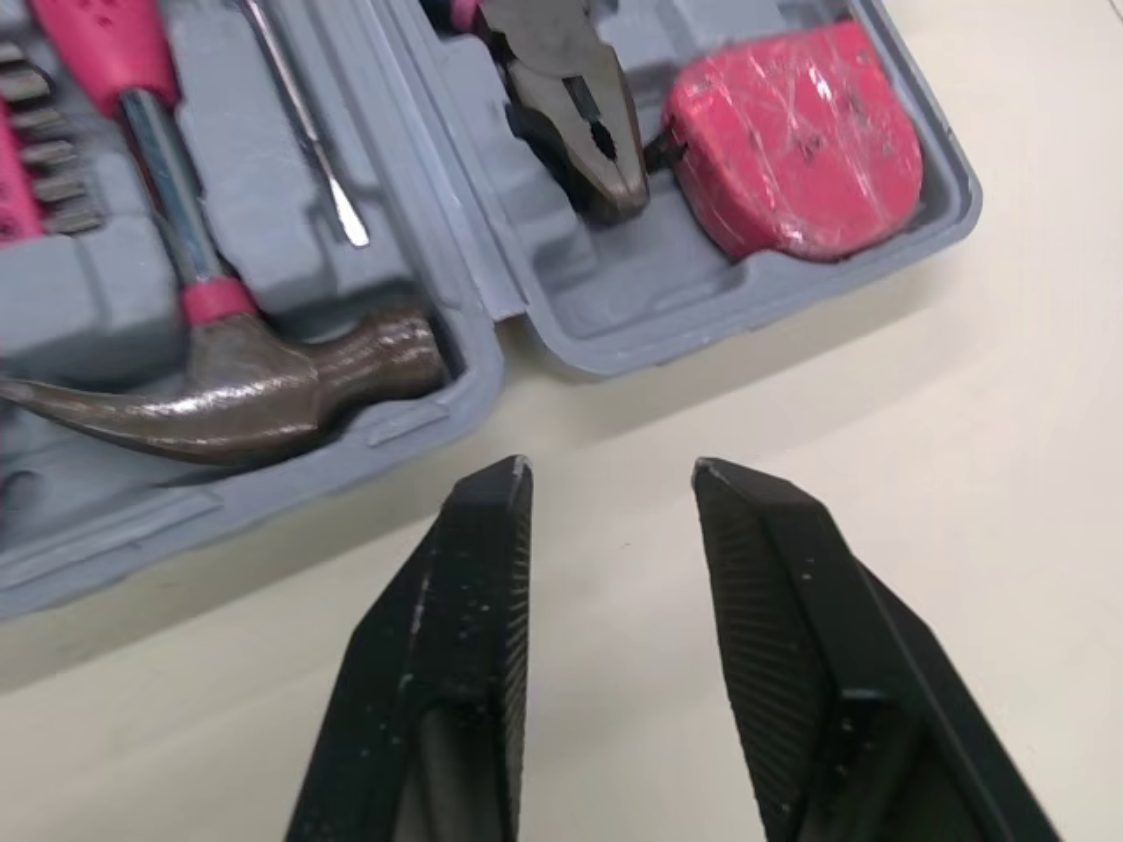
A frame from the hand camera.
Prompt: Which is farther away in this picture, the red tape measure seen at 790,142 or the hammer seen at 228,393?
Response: red tape measure

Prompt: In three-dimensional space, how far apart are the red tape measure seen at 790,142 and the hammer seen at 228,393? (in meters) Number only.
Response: 0.132

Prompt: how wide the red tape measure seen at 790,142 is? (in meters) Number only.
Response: 0.060

